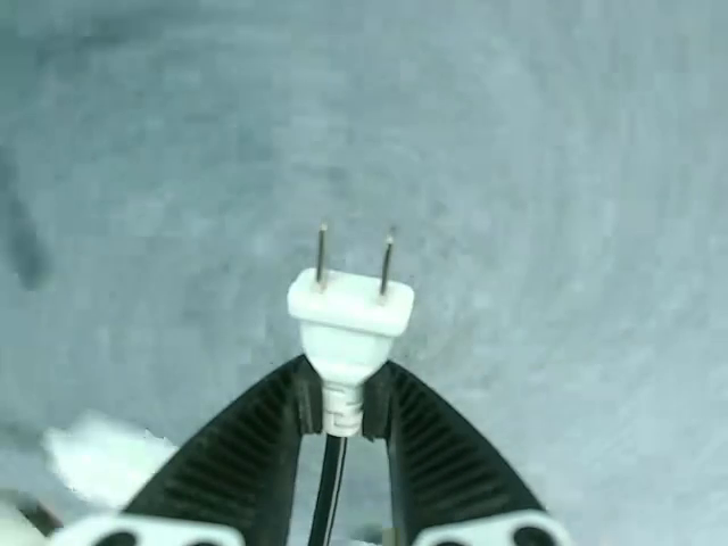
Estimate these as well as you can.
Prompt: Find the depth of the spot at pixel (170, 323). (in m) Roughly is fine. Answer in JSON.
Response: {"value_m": 0.20}

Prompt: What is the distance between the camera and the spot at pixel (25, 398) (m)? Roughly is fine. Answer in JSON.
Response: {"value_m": 0.21}

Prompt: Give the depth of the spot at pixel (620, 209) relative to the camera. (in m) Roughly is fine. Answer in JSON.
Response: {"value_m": 0.17}

